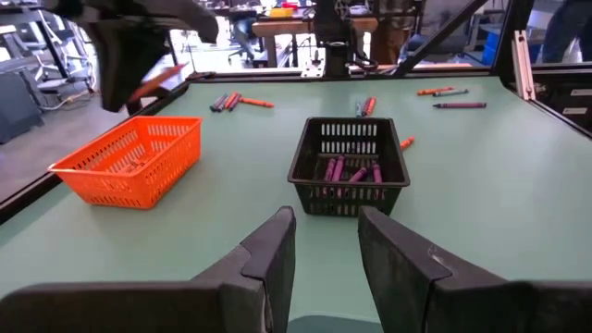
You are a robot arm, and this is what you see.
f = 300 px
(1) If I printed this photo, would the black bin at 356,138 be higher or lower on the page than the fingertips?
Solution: Higher
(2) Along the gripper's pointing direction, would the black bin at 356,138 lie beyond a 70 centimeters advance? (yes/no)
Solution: No
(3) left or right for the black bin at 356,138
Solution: Right
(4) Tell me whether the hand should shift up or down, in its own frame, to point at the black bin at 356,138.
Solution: Down
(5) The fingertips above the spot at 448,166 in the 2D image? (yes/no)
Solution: No
